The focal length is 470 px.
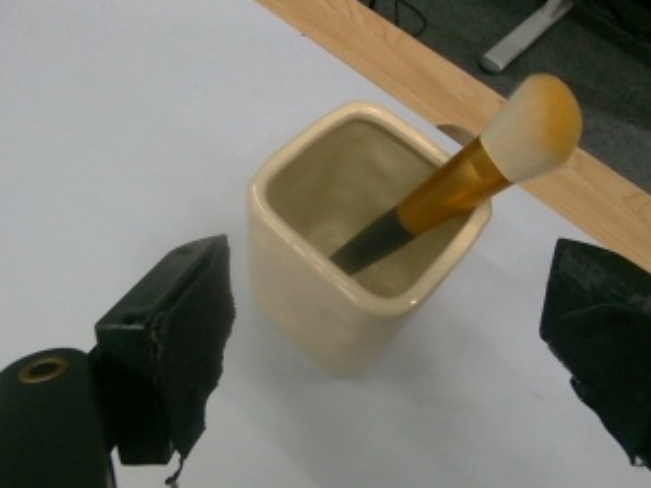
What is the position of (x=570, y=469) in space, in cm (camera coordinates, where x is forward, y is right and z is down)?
(25.1, 13.5, 12.5)

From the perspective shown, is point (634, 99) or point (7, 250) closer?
point (7, 250)

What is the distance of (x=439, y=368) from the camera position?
26.8cm

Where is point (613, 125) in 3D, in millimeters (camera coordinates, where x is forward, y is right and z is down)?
(1337, 846, -347)

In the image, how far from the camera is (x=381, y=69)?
40.7cm

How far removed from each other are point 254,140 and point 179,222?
0.080 m

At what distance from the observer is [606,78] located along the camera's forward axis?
1.435 metres

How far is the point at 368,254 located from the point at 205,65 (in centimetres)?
22.5

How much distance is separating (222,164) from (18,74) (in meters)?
0.156

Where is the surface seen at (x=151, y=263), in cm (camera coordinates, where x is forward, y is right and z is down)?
(27.4, -10.1, 1.1)

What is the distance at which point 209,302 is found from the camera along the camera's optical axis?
0.085m

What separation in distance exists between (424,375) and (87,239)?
0.210 meters

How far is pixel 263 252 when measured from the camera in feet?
0.632

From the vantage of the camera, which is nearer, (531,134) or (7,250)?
(531,134)

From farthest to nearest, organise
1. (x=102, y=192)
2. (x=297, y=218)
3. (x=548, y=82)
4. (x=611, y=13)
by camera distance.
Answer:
(x=611, y=13), (x=102, y=192), (x=297, y=218), (x=548, y=82)

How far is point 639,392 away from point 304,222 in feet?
0.711

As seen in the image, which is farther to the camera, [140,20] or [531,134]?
[140,20]

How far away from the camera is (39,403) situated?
59 millimetres

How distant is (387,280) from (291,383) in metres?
0.082

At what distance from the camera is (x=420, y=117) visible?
359 mm

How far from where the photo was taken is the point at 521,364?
0.903ft

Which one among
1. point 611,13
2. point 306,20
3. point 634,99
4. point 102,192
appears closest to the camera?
point 102,192

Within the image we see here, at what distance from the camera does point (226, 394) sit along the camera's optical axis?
24.6cm
